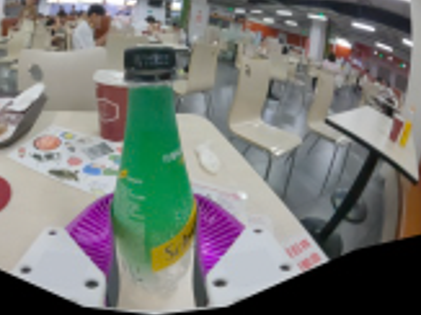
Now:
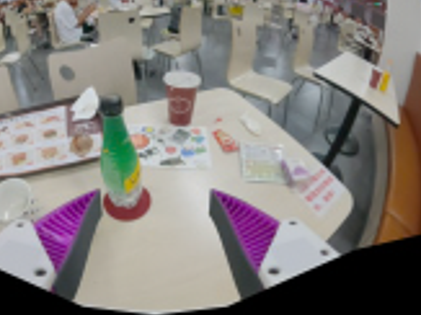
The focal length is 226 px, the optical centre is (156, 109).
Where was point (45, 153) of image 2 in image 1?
out of view
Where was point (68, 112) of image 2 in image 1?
[9, 102]
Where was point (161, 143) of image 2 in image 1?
[70, 151]
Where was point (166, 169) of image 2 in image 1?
[52, 179]
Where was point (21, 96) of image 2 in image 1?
hidden
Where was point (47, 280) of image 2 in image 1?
out of view
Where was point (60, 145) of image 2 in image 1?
out of view
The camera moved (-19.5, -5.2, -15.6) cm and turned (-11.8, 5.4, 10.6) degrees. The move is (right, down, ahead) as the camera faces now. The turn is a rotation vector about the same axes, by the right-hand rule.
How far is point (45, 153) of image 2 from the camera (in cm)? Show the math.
Same point in image 1: out of view, so can't triangulate
Depth ~ 49.0 cm
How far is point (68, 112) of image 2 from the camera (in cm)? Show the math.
Same point in image 1: (9, 102)
Lens distortion: too large to triangulate
Depth ~ 64.0 cm
